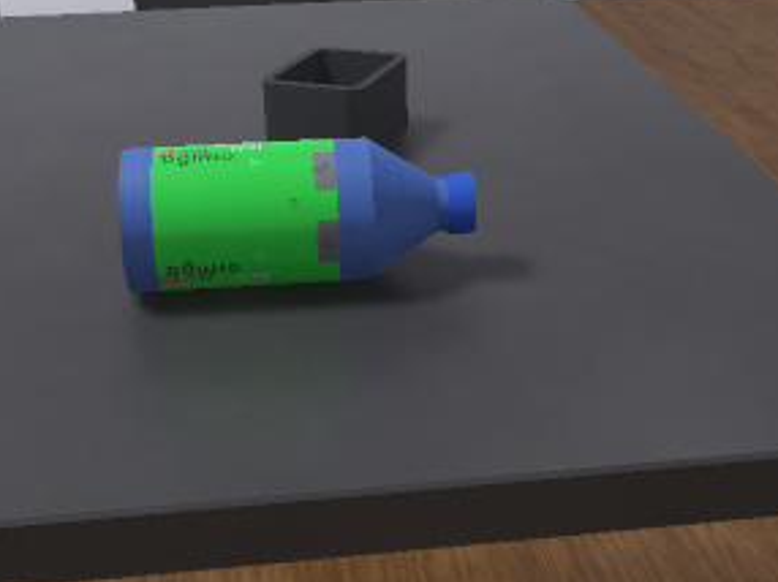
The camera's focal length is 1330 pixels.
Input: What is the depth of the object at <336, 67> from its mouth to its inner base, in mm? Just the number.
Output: 43
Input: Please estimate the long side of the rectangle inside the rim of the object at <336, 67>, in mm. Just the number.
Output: 78
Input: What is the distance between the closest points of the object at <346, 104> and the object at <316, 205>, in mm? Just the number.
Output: 124
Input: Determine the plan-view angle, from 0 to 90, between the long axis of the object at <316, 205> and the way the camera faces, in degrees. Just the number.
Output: 85
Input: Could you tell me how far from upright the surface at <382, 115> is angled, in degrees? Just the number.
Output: 0
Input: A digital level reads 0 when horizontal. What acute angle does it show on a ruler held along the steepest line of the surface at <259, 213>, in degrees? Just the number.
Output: 68
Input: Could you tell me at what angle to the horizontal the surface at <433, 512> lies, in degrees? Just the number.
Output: 90
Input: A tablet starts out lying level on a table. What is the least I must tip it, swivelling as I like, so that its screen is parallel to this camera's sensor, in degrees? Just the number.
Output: 65
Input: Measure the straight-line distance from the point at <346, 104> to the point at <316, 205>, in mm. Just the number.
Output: 193
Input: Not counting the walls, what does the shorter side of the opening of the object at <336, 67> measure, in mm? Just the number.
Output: 56
